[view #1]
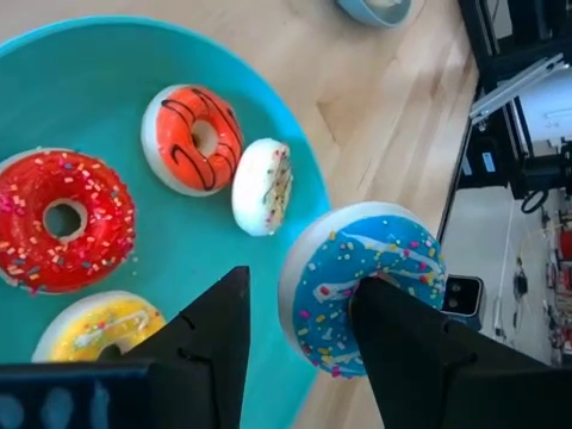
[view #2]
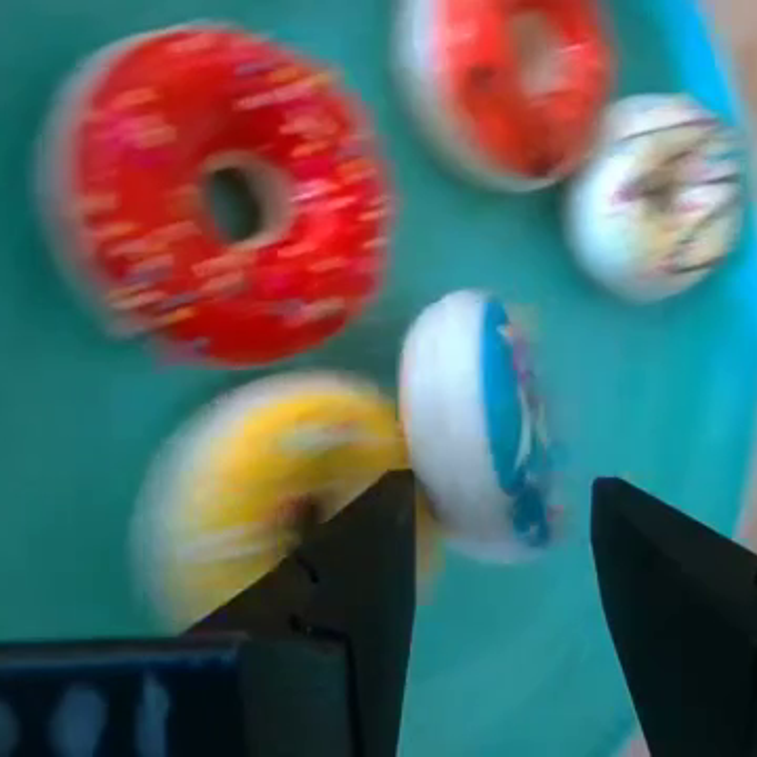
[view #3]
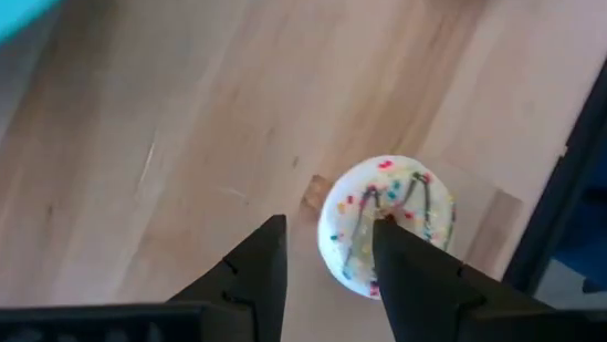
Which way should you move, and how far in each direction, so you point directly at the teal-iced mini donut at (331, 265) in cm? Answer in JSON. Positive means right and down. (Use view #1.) {"right_cm": 0.4, "down_cm": -1.4}
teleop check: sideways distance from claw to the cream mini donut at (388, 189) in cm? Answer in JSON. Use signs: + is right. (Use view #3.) {"right_cm": 1.5}
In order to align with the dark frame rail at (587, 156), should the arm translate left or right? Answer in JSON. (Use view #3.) {"value": "right"}
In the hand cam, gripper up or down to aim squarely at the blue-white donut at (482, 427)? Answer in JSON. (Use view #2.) {"value": "up"}
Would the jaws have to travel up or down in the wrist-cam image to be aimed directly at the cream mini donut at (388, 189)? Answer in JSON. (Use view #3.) {"value": "up"}
